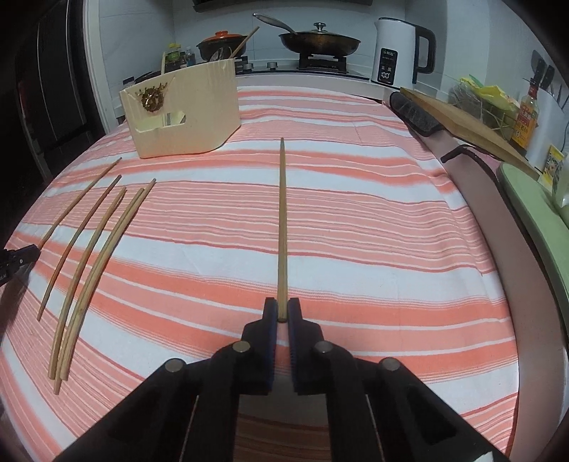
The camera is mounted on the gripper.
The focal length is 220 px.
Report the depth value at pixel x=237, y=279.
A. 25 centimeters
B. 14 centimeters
B

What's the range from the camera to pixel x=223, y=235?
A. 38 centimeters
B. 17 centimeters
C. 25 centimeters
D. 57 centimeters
B

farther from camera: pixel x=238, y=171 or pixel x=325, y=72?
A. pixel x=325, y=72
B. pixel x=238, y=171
A

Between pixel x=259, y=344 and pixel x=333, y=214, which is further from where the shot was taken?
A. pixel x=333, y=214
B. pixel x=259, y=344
A

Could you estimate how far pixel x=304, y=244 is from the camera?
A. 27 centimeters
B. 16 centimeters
B

